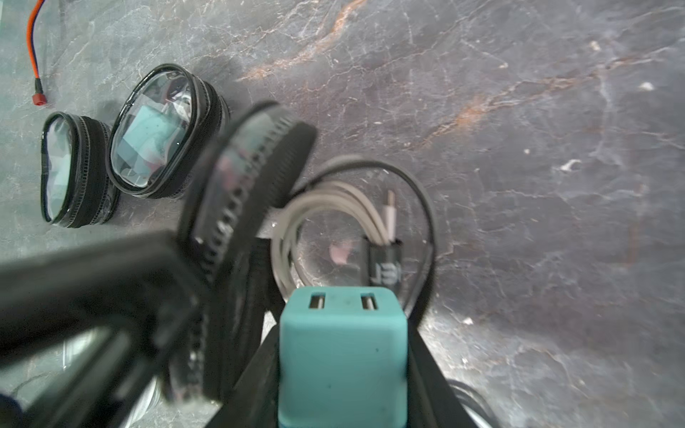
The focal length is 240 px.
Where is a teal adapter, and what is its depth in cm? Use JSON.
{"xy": [343, 326], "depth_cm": 7.6}
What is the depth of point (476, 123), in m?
0.143
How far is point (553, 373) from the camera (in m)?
0.124
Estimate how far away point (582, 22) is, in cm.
12.8
